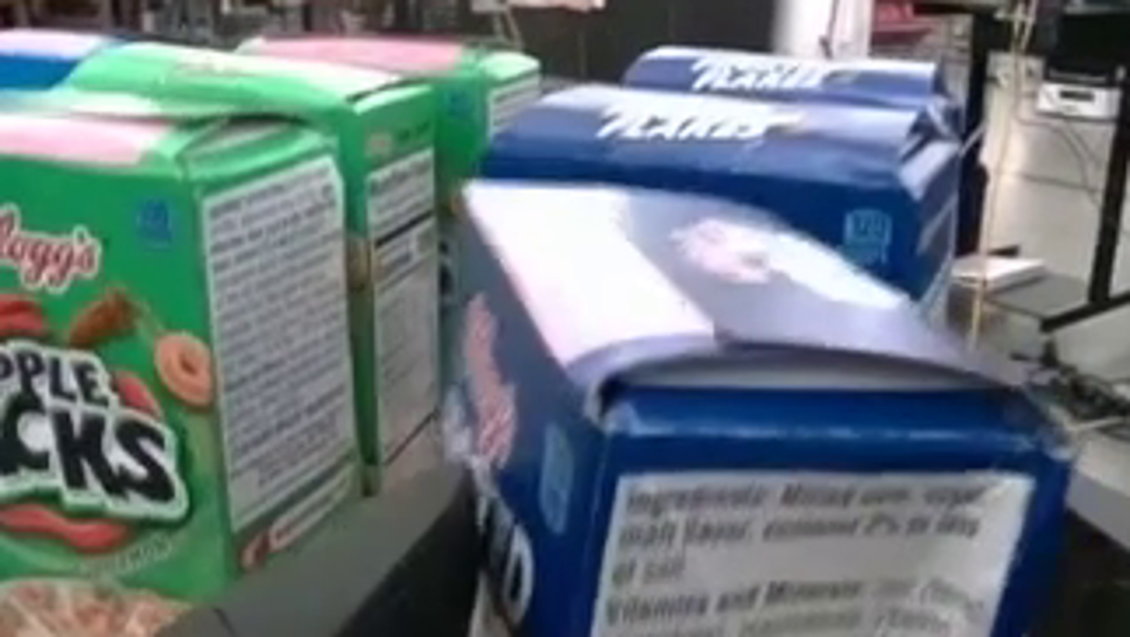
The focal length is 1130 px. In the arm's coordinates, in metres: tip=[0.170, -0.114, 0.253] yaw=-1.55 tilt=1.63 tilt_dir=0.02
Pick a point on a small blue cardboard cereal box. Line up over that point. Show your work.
Small blue cardboard cereal box: at (736, 558)
Where the gripper would land: (746, 513)
Offset right in the image: about -0.004 m
Offset up in the image: about -0.027 m
Image right, in the arm's axes = (cos(yaw), sin(yaw)) = (cos(-1.55), sin(-1.55)) = (0.021, -1.000)
Image up, in the arm's axes = (-sin(yaw), cos(yaw)) = (1.000, 0.021)
Move = offset right * image right + offset up * image up = -0.004 * (0.021, -1.000) + (-0.027) * (1.000, 0.021) = (-0.027, 0.003) m
Goal = tip + move = (0.170, -0.114) + (-0.027, 0.003) = (0.143, -0.111) m
Length of the move = sqrt((-0.027)^2 + 0.003^2) = 0.027 m
Lined up already (within 0.02 m)? 0.027 >= 0.02, so no
